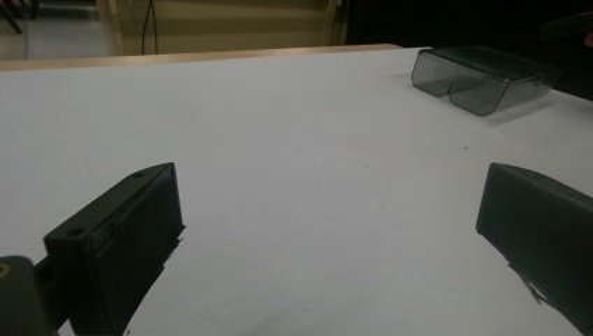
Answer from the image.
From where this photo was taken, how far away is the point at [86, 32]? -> Approximately 101.8 inches.
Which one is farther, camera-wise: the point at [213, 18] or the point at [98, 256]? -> The point at [213, 18] is farther.
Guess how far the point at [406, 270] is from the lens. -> About 6.6 inches from the camera.
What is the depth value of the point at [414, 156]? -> The depth is 10.7 inches.
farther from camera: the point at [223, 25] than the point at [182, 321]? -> yes
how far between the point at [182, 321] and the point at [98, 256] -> roughly 3.5 inches
